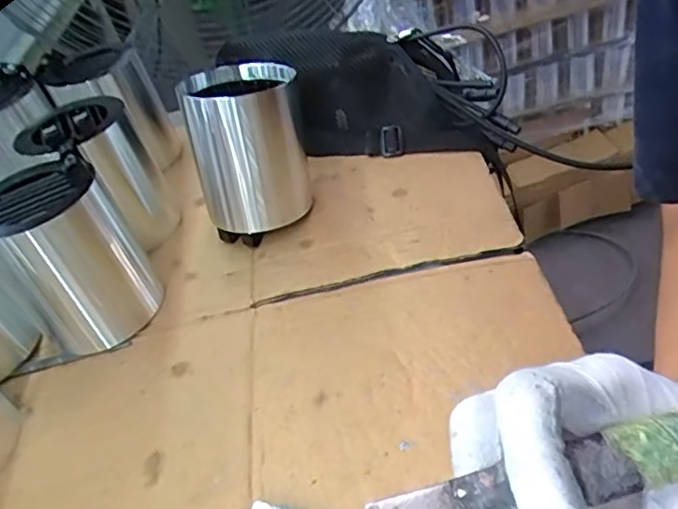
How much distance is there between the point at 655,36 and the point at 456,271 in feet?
0.630

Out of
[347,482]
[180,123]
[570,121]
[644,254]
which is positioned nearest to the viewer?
[347,482]

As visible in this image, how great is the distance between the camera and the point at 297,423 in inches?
14.09

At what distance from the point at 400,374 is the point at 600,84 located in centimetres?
159.4

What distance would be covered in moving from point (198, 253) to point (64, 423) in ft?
0.544

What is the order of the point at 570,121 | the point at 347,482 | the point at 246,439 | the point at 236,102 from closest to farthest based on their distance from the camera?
the point at 347,482, the point at 246,439, the point at 236,102, the point at 570,121

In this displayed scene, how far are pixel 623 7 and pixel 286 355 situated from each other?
5.163 feet

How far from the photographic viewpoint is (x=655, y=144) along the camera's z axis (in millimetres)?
341

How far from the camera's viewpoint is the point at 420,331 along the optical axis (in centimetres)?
39.0

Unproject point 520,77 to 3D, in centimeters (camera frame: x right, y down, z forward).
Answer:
(50.0, -48.7, 162.8)

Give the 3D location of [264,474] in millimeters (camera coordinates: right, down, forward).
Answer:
(-41, 123, 339)

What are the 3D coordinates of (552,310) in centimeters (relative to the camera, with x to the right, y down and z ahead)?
(13.9, 3.6, 38.5)

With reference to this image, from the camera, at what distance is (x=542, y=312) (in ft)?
1.265

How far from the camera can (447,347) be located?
37.6 centimetres

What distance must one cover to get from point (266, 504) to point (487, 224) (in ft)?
0.846

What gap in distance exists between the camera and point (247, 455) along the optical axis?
1.157ft

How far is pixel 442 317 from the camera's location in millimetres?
397

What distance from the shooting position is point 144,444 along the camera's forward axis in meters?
0.373

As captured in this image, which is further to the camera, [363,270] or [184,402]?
[363,270]

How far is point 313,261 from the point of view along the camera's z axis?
1.538 feet

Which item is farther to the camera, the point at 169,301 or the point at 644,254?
the point at 644,254

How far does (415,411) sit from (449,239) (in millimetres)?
154

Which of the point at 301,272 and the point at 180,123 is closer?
the point at 301,272
